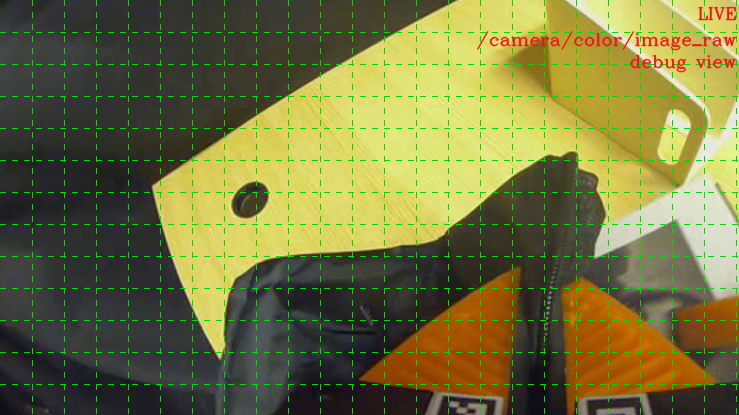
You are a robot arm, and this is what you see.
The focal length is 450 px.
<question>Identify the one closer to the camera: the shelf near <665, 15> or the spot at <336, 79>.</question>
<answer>shelf near <665, 15></answer>
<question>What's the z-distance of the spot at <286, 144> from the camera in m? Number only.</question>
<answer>0.604</answer>
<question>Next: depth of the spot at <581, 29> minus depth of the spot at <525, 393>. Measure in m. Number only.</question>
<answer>0.265</answer>
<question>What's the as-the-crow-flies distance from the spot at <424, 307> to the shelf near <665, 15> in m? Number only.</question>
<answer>0.401</answer>
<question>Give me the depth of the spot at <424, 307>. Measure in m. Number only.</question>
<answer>0.367</answer>
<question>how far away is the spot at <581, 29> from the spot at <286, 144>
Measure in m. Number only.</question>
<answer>0.419</answer>
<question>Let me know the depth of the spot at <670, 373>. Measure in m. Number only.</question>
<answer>0.078</answer>
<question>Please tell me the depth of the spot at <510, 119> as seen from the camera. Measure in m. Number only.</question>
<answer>0.497</answer>
